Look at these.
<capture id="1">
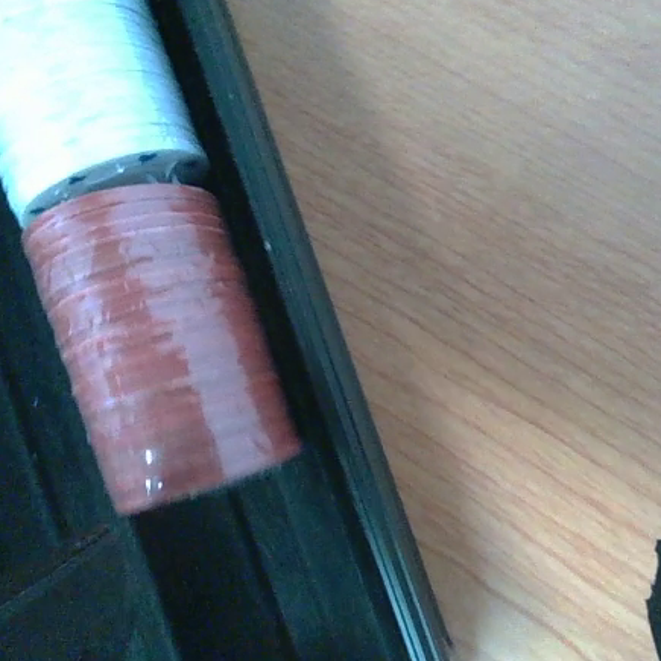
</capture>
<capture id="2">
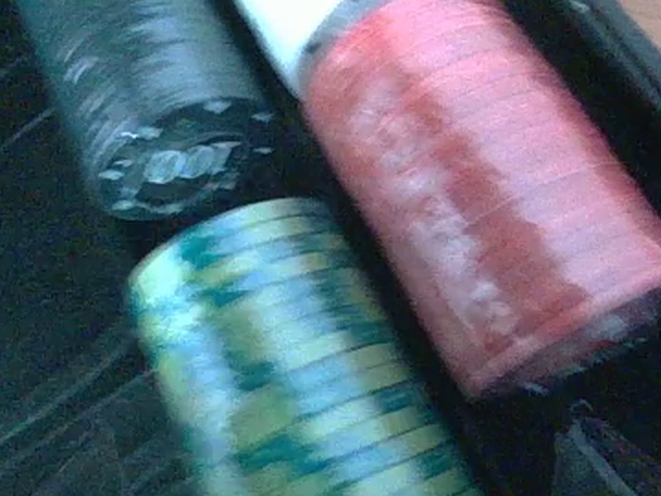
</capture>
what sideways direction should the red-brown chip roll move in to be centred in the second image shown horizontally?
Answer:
Left
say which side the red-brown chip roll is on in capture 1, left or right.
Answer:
Left
